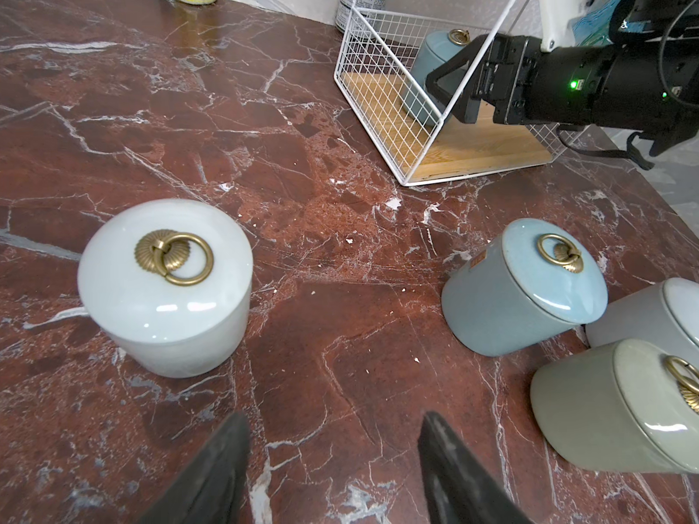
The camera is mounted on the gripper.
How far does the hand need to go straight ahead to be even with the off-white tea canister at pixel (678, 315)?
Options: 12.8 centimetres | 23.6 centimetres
12.8 centimetres
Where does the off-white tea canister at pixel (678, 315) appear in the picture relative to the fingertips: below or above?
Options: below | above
above
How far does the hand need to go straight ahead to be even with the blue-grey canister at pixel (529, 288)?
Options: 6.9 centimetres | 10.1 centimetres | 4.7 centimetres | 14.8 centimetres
10.1 centimetres
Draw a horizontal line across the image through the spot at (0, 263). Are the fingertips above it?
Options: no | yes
no
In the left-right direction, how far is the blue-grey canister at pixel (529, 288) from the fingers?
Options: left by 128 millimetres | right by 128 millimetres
right by 128 millimetres
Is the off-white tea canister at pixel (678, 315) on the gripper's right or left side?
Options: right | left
right
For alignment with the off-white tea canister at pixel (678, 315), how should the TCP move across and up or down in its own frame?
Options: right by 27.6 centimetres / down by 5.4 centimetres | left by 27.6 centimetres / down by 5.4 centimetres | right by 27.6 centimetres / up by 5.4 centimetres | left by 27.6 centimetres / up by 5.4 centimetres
right by 27.6 centimetres / down by 5.4 centimetres
